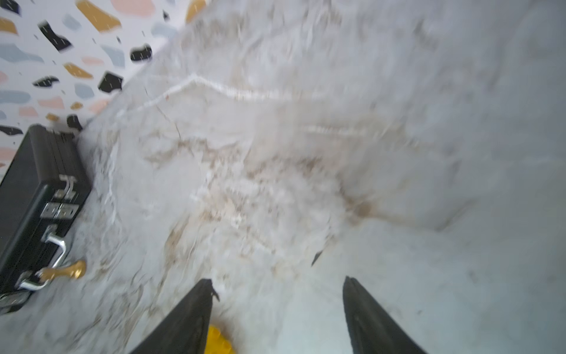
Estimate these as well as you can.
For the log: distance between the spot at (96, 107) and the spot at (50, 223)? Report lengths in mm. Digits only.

254

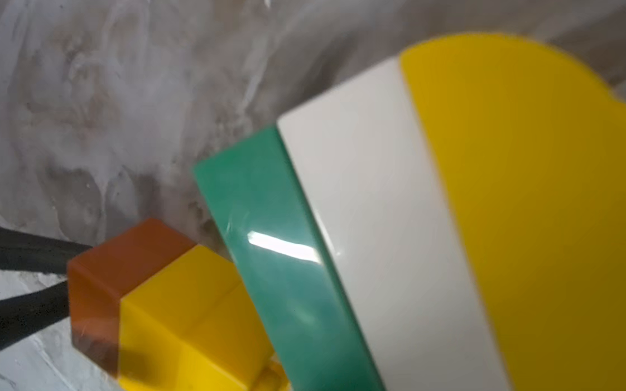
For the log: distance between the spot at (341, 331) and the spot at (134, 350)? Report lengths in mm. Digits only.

62

